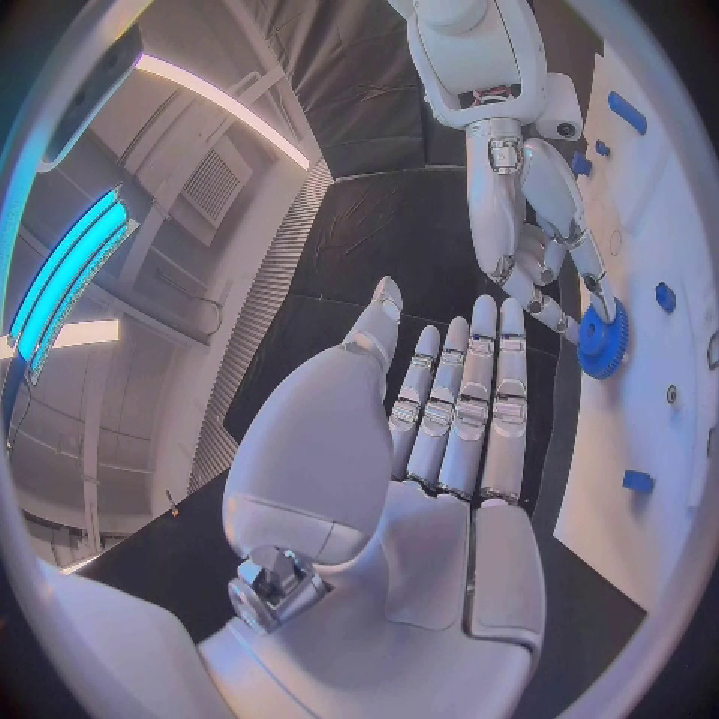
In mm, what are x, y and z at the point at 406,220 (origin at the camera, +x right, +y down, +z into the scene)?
(225, -563, 916)

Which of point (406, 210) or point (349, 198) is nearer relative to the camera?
point (406, 210)

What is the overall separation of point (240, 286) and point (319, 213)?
0.874 m

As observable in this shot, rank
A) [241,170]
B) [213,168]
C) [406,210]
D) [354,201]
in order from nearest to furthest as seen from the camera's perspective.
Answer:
1. [406,210]
2. [354,201]
3. [213,168]
4. [241,170]

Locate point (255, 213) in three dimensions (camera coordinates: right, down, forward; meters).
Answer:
(-1.074, -1.194, 1.690)

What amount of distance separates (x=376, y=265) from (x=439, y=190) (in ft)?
1.624

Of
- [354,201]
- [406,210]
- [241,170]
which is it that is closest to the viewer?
[406,210]

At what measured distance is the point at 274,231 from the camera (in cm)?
165.8

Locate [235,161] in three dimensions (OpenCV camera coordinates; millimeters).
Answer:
(-1330, -1694, 1511)

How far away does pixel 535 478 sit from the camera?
46.0cm

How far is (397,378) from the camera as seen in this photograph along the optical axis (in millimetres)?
740

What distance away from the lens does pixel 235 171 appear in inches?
61.03

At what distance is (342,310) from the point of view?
948 mm

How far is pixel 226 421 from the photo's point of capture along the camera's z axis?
1003mm

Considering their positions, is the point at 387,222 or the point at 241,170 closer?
the point at 387,222

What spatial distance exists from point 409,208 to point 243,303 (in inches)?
53.62

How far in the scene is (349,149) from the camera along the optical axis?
106.2 cm

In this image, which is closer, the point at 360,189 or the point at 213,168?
the point at 360,189

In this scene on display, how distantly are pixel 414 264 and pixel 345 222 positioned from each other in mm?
530

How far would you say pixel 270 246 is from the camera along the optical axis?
153.8 cm

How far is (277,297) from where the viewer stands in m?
1.264

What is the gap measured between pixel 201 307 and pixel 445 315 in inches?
79.06

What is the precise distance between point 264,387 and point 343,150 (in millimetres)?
1297
